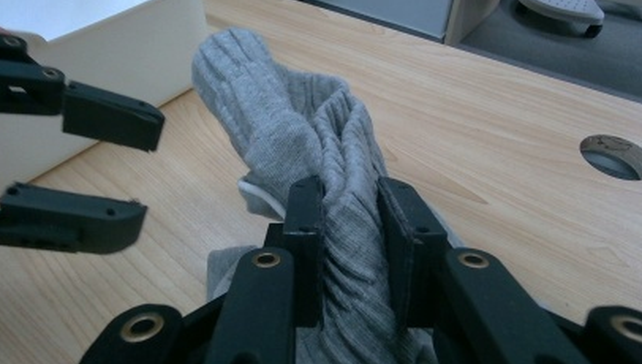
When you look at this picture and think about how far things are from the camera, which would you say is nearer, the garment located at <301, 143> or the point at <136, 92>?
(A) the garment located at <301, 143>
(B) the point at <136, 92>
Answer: (A)
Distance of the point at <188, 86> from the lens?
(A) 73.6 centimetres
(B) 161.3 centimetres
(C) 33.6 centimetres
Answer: (C)
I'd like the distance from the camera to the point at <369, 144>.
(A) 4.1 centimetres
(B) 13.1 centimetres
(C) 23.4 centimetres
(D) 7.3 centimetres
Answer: (B)
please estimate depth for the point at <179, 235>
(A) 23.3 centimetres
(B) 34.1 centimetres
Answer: (A)
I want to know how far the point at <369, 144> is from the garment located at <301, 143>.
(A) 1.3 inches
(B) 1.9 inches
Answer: (A)
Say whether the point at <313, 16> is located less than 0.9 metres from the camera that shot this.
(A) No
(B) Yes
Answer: (B)
